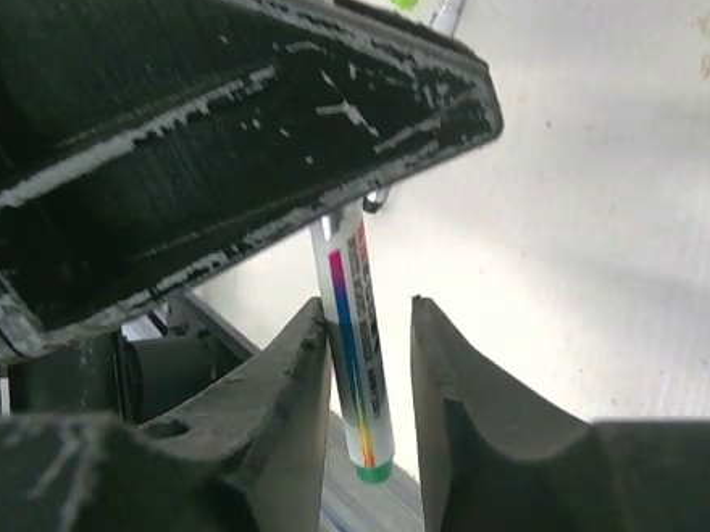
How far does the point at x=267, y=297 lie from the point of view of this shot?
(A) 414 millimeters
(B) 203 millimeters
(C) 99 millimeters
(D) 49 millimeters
(A) 414 millimeters
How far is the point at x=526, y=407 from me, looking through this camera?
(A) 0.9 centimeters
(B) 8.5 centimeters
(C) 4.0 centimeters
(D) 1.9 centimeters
(B) 8.5 centimeters
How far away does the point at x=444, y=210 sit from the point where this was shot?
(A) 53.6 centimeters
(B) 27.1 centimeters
(B) 27.1 centimeters
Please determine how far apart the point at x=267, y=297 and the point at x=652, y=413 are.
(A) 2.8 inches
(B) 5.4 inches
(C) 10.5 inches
(C) 10.5 inches
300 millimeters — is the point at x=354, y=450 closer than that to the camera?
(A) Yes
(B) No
(A) Yes
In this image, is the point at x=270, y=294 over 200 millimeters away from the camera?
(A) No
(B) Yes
(B) Yes
